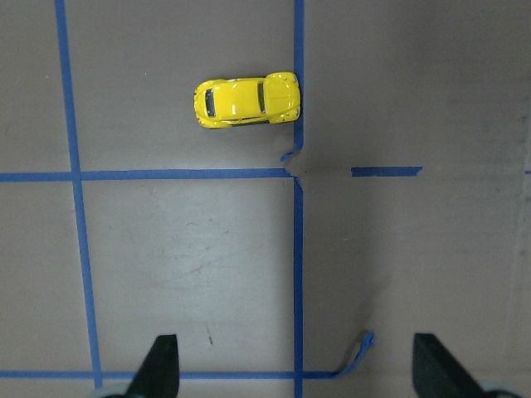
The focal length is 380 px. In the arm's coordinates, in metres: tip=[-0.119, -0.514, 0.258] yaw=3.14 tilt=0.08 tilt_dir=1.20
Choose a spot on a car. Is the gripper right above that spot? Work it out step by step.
Car: at (242, 101)
Going straight down, the gripper lands at: (285, 209)
Gap right in the picture ≈ -0.041 m
Gap up in the picture ≈ 0.114 m
Picture right, in the arm's axes = (cos(yaw), sin(yaw)) = (cos(3.14), sin(3.14)) = (-1.000, 0.002)
Picture up, in the arm's axes = (-sin(yaw), cos(yaw)) = (-0.002, -1.000)
Move = gap right × picture right + gap up × picture up = -0.041 × (-1.000, 0.002) + 0.114 × (-0.002, -1.000) = (0.041, -0.114) m
New position = tip + move = (-0.119, -0.514) + (0.041, -0.114) = (-0.078, -0.628) m
Distance to move = √(0.041² + (-0.114)²) = 0.121 m
Lined up (within 0.02 m)? 0.121 ≥ 0.02, so no
